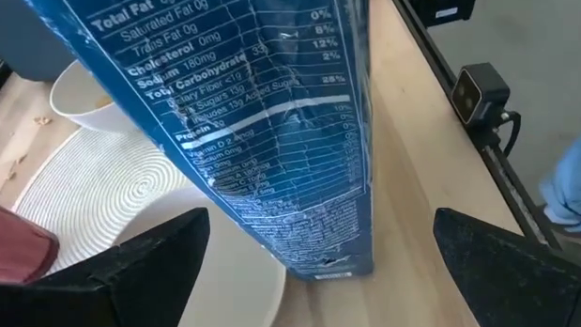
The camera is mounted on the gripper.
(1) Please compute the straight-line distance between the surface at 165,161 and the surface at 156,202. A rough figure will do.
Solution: About 7 cm.
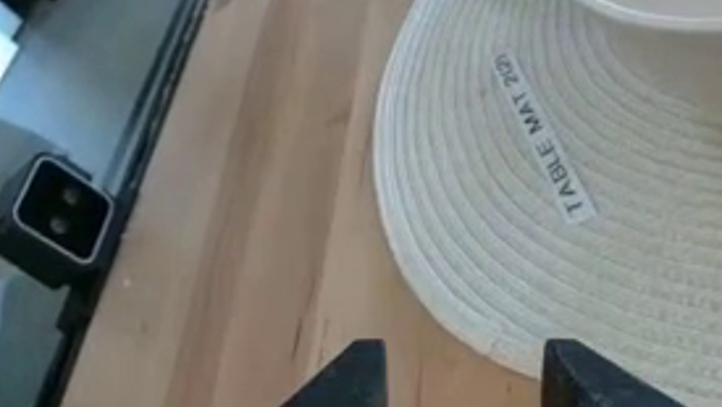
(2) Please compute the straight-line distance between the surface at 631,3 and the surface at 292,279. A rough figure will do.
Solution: About 16 cm.
